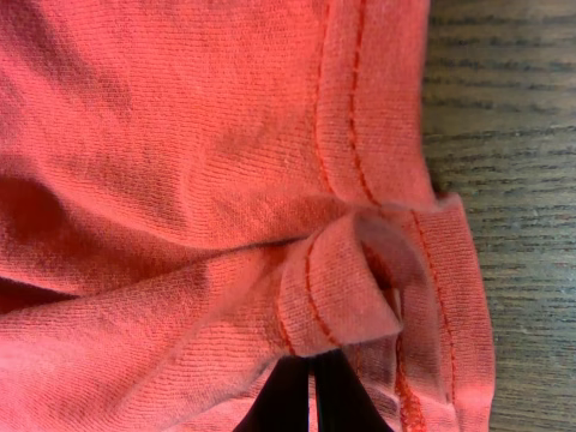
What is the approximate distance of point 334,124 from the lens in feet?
0.218

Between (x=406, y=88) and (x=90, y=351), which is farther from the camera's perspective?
(x=90, y=351)

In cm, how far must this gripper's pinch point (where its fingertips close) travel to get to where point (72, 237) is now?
6.6

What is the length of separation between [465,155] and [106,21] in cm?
7.0

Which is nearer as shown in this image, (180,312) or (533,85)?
(533,85)

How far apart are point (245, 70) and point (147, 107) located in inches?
0.91

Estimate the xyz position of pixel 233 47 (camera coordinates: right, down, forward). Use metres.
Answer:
(-0.009, -0.029, 0.068)

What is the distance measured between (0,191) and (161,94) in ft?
0.168

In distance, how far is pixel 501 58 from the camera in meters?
0.060

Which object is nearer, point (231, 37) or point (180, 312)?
point (231, 37)

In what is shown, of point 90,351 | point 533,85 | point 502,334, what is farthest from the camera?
point 90,351

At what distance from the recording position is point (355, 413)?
59 mm

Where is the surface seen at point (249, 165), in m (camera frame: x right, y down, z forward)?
(-0.007, -0.010, 0.076)

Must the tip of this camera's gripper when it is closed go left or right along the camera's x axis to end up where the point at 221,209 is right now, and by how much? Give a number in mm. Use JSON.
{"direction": "left", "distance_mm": 21}

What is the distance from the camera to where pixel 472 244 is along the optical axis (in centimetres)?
7.4

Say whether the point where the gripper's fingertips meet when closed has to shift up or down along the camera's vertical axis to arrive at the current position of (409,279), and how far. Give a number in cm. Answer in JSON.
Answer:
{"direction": "up", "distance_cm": 2.2}

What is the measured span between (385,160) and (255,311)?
4.1cm

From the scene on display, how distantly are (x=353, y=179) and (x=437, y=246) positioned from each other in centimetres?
2.3

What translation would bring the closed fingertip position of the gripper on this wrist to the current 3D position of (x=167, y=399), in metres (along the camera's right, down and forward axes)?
(-0.038, 0.011, 0.005)

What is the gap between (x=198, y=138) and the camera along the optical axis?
7.8cm

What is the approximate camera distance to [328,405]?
0.062 m

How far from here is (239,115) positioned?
0.073 meters

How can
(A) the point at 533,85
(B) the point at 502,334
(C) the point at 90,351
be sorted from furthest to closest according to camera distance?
(C) the point at 90,351, (B) the point at 502,334, (A) the point at 533,85

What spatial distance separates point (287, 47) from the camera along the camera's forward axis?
6.6 centimetres

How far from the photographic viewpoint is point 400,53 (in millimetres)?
60

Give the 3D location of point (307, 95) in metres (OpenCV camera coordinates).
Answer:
(0.004, -0.021, 0.067)

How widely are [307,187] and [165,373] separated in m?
0.060
